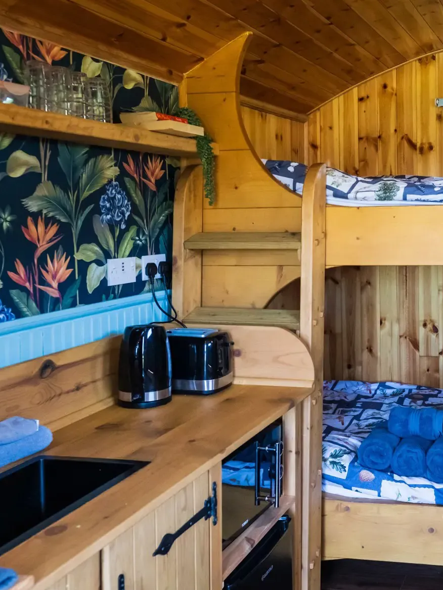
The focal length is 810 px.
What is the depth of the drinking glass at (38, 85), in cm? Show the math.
Opposite edges: (38, 60), (37, 109)
Actual size ~ 11.8 cm
Apparent size = sqrt((38 - 37)**2 + (109 - 60)**2) = 49 px
Distance = focal length * actual size / apparent size = 810 * 11.8 / 49 = 195.1 cm
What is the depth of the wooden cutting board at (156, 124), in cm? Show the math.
Opposite edges: (119, 115), (204, 130)
Actual size ~ 25.0 cm
Apparent size = sqrt((204 - 119)**2 + (130 - 115)**2) = 86 px
Distance = focal length * actual size / apparent size = 810 * 25.0 / 86 = 235.5 cm
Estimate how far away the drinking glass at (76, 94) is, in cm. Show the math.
Opposite edges: (76, 71), (76, 116)
Actual size ~ 11.6 cm
Apparent size = 116 - 71 = 45 px
Distance = focal length * actual size / apparent size = 810 * 11.6 / 45 = 208.8 cm
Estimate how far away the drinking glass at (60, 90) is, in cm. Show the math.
Opposite edges: (60, 66), (58, 113)
Actual size ~ 11.7 cm
Apparent size = sqrt((60 - 58)**2 + (113 - 66)**2) = 47 px
Distance = focal length * actual size / apparent size = 810 * 11.7 / 47 = 201.6 cm
